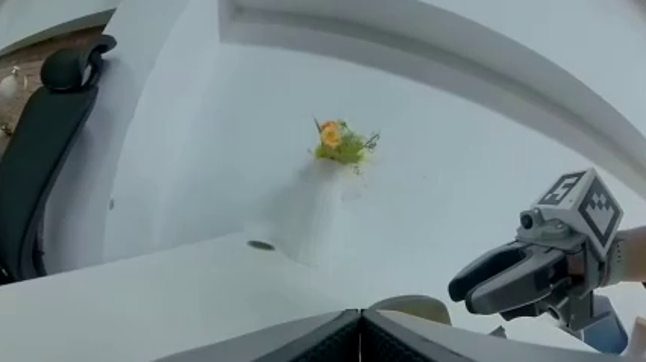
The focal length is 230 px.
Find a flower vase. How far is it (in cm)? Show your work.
Pixel: (314, 230)
Opposite edges: (295, 205), (339, 218)
Size in the image = √((339 − 295)² + (218 − 205)²) = 46 px
Physical size ≈ 10.5 cm
Distance from the camera = focal length × physical size / size in the image = 230 × 10.5 / 46 = 52.5 cm
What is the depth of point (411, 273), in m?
0.628
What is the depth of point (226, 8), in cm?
59.2
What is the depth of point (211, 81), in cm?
62.8
